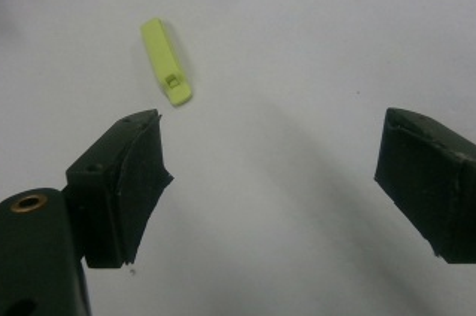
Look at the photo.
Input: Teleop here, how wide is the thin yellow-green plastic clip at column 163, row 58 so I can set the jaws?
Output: about 0.6 inches
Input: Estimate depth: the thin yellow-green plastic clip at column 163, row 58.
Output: about 7.2 inches
